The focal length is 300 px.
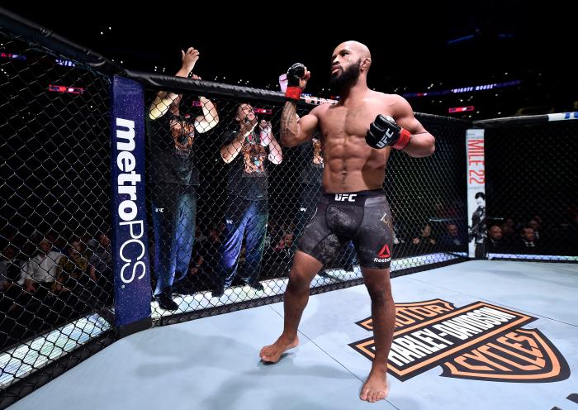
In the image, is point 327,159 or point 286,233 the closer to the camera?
point 327,159

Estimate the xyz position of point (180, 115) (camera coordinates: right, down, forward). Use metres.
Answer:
(-0.78, -0.64, 2.13)

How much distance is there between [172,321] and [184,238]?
0.58 meters

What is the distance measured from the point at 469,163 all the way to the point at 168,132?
116 inches

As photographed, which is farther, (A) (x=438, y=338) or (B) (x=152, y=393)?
(A) (x=438, y=338)

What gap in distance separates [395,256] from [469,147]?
4.73 feet

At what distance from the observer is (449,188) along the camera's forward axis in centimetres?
338

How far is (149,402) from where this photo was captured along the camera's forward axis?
113 centimetres

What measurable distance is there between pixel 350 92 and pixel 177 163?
129 centimetres

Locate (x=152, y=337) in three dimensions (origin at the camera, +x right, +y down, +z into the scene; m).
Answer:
(-0.73, 0.71, 1.59)

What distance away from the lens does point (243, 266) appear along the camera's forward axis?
3377mm

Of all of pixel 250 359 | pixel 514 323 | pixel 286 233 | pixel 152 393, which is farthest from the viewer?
pixel 286 233

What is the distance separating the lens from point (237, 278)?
2.82 metres

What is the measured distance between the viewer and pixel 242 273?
3.26 meters

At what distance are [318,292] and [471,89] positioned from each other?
12.1 metres

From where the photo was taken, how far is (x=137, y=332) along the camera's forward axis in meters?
1.64

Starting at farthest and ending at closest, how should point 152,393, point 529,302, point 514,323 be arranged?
point 529,302 → point 514,323 → point 152,393

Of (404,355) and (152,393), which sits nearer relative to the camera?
(152,393)

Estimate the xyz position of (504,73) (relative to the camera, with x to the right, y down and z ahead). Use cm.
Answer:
(724, -441, 995)

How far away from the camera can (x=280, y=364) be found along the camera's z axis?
1.36m

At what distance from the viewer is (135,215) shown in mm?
1615

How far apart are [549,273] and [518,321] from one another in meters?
1.35

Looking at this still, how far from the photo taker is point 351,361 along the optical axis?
1.39m
